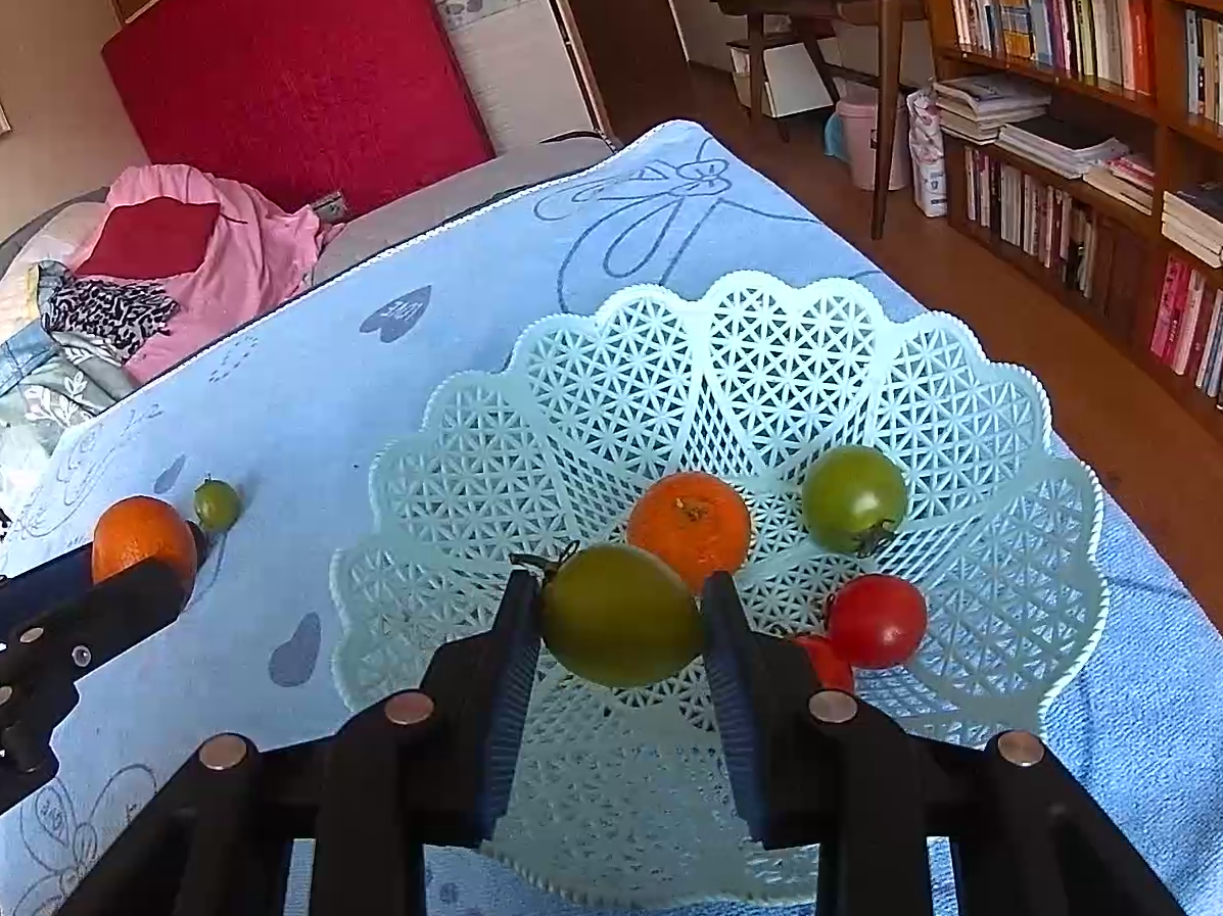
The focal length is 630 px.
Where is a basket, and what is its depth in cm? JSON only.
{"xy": [738, 384], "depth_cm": 24.5}
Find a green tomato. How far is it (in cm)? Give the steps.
Position in the image: (852, 489)
Opposite edges: (855, 445), (855, 555)
Size in pixels = 555 − 445 = 110 px
Real size ≈ 3.5 cm
Depth = focal length × real size ÷ size in pixels = 630 × 3.5 ÷ 110 = 20.0 cm
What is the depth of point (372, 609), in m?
0.17
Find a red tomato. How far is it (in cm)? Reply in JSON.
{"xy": [880, 614], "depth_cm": 15.5}
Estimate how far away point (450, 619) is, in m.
0.18
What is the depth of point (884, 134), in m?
1.53
